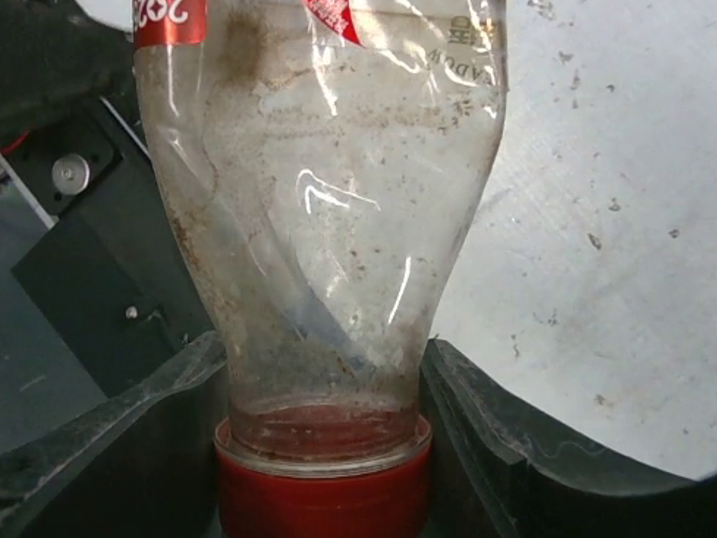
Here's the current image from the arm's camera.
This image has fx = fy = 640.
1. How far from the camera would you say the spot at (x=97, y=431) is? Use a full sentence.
The spot at (x=97, y=431) lies at roughly 8.3 centimeters from the camera.
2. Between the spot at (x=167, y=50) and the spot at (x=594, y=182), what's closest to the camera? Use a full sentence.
Between the spot at (x=594, y=182) and the spot at (x=167, y=50), the nearer to the camera turns out to be the spot at (x=167, y=50).
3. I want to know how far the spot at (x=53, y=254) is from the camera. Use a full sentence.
The camera sees the spot at (x=53, y=254) at a depth of 45.1 centimeters.
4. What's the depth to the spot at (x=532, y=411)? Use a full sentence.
Measured from the camera, the spot at (x=532, y=411) is 9.6 centimeters away.
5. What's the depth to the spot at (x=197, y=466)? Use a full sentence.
The range from the camera to the spot at (x=197, y=466) is 10.4 centimeters.
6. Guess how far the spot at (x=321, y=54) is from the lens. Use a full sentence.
The estimated depth of the spot at (x=321, y=54) from the camera is 8.8 centimeters.
